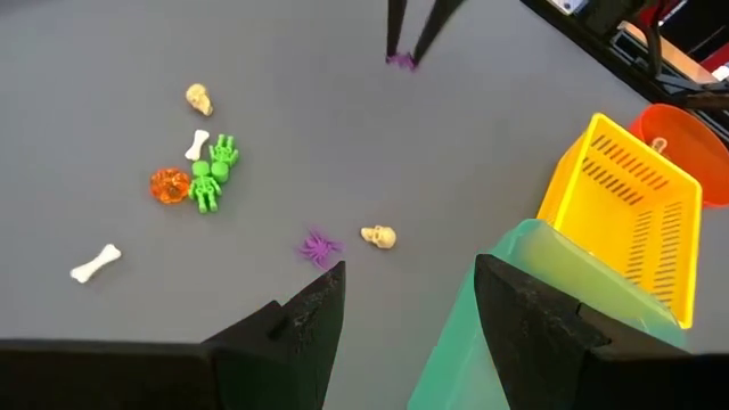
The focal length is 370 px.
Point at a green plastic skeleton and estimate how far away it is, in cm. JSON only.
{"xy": [220, 172], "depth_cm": 24.7}
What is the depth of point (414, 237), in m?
0.281
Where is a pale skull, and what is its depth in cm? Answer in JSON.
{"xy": [201, 101], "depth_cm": 26.7}
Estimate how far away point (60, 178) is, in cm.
22.7
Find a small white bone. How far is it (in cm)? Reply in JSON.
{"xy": [196, 145], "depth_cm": 25.7}
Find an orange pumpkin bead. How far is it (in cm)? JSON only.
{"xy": [168, 183], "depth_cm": 23.7}
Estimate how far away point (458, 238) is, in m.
0.292
